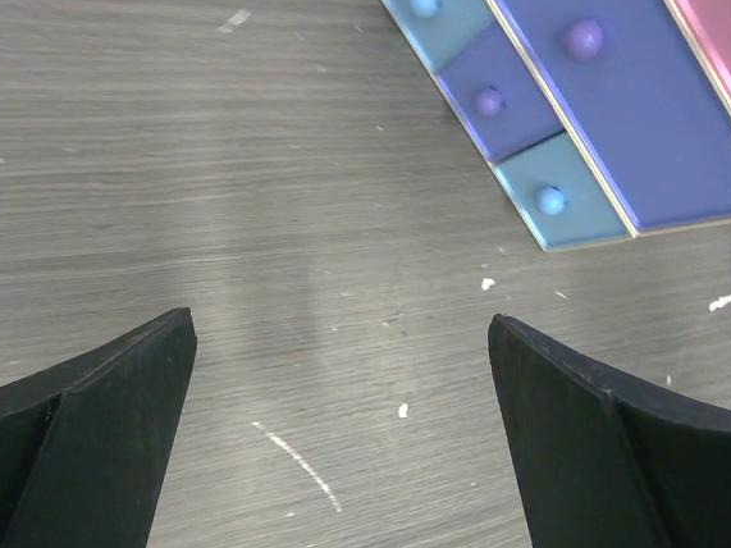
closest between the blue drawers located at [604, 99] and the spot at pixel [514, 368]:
spot at pixel [514, 368]
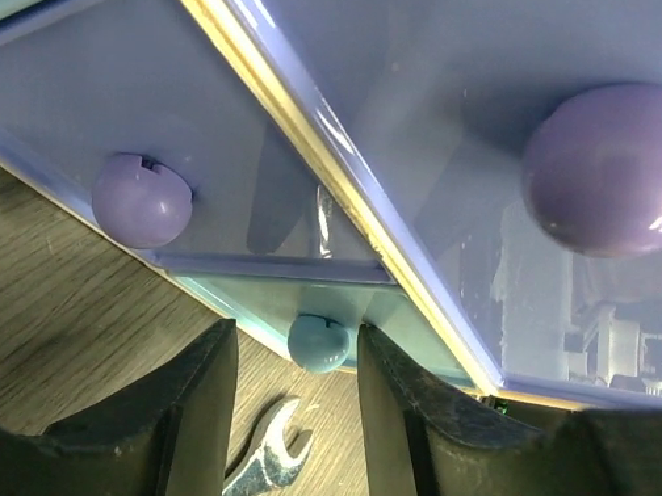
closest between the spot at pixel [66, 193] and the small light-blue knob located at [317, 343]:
spot at pixel [66, 193]
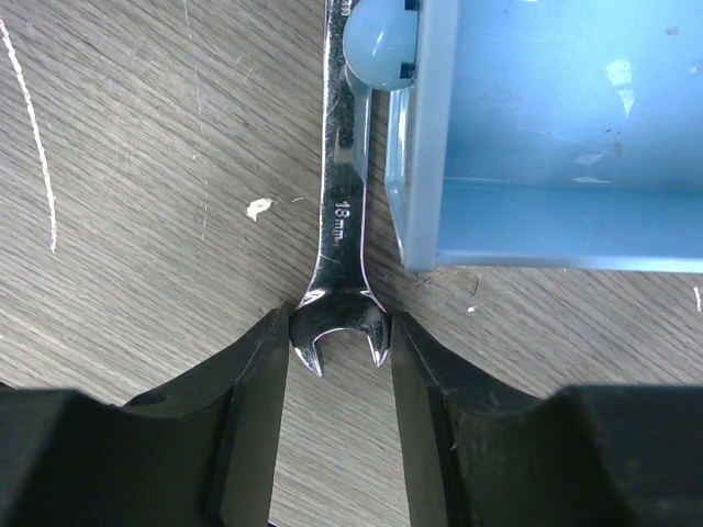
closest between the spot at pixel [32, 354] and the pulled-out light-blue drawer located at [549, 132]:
pulled-out light-blue drawer located at [549, 132]
